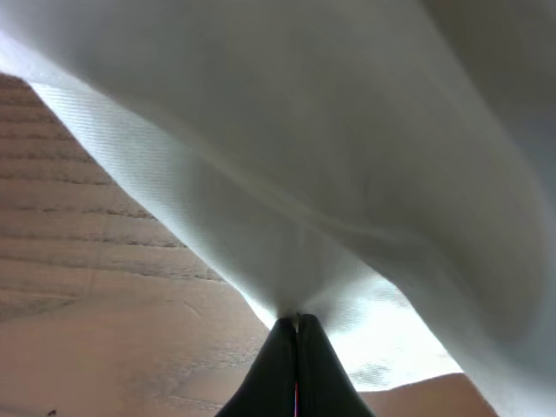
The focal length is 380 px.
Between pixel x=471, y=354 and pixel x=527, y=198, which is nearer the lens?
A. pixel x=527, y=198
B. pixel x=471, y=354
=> A
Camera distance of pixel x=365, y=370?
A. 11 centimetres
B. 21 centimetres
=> A
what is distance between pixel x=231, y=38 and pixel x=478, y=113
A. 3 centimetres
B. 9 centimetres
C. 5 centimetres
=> C
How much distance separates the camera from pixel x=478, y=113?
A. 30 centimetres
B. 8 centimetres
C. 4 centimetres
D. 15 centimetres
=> B
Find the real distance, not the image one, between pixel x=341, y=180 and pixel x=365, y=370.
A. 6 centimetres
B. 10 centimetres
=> A
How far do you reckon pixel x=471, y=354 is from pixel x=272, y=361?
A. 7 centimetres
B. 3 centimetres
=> A
